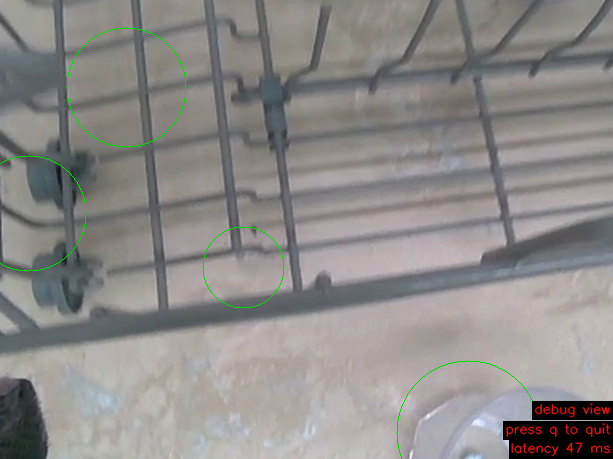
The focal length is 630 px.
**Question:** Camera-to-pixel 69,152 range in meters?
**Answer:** It's about 0.307 m away.

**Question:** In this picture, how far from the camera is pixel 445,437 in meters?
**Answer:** About 0.320 m from the camera.

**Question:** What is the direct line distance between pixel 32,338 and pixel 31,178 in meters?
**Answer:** Estimated: 0.158 m.

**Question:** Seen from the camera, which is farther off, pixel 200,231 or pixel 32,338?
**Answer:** Farther: pixel 200,231

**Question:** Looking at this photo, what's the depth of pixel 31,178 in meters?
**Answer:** Close to 0.304 m.

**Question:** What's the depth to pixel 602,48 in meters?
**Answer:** Estimated at 0.367 m.

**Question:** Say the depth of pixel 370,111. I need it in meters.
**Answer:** Roughly 0.351 m.

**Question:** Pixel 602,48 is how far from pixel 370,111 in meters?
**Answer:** approx 0.152 m

